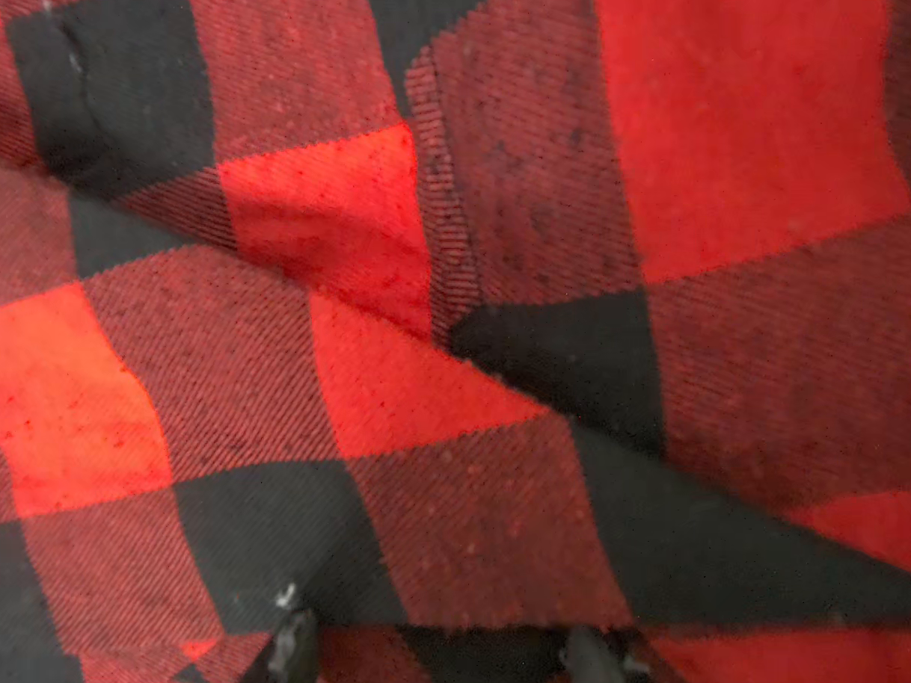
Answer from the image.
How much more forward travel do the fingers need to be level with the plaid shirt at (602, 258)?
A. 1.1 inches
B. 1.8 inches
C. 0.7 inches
C.

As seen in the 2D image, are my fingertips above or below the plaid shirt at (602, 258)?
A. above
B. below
B.

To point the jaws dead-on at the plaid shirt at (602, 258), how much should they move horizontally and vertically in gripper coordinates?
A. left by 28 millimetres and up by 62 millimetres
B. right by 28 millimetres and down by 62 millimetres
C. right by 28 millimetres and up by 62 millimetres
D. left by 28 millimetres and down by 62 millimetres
C.

